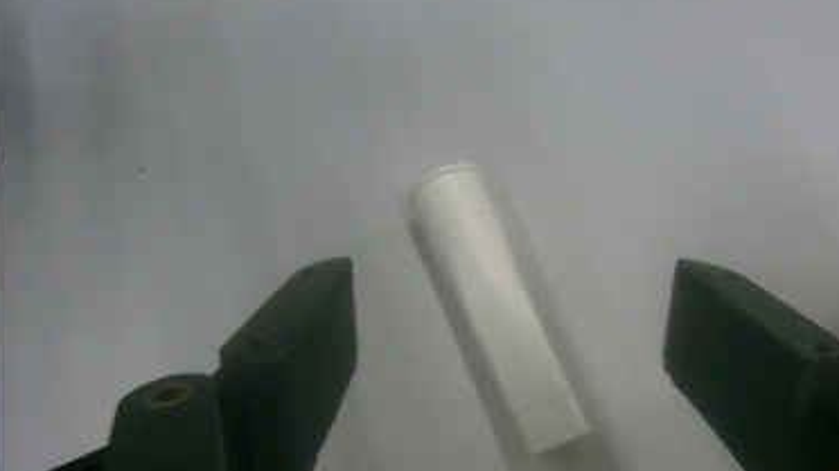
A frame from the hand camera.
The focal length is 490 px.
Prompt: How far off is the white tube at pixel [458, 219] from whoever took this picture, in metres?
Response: Around 0.151m.

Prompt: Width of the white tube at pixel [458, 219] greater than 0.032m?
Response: Nope.

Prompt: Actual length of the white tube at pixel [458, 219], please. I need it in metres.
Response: Around 0.088m.

